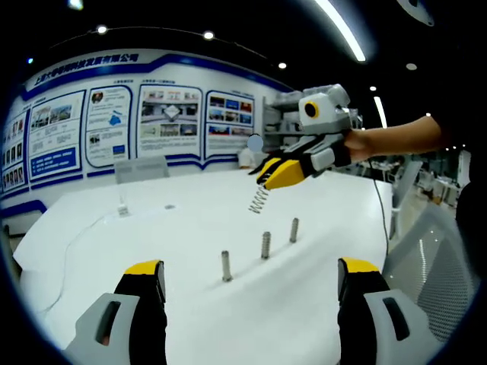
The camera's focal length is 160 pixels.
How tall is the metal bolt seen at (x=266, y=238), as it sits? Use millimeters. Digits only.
55
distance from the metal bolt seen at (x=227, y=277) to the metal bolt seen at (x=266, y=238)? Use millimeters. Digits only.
100
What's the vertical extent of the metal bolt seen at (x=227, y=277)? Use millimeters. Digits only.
57
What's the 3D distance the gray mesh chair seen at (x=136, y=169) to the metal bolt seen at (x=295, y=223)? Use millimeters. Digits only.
1083
